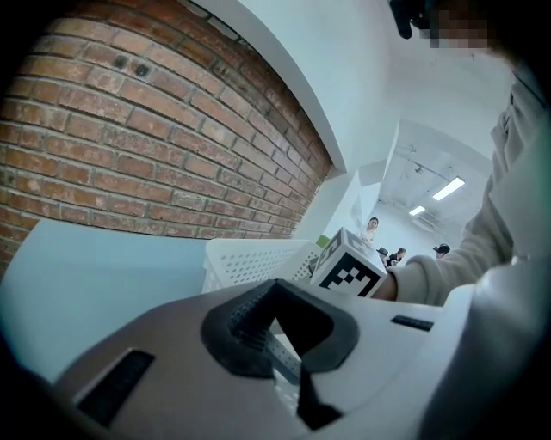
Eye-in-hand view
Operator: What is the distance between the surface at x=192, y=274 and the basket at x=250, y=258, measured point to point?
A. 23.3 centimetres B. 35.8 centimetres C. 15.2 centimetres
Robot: A
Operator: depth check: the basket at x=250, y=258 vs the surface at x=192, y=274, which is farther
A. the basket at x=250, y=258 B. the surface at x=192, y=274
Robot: B
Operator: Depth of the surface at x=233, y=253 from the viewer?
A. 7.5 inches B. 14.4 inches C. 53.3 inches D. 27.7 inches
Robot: A
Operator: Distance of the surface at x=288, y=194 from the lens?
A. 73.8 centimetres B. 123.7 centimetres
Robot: A
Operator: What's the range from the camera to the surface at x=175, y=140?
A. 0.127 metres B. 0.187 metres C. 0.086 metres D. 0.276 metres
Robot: D
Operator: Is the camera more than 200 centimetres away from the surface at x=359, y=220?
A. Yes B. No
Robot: A
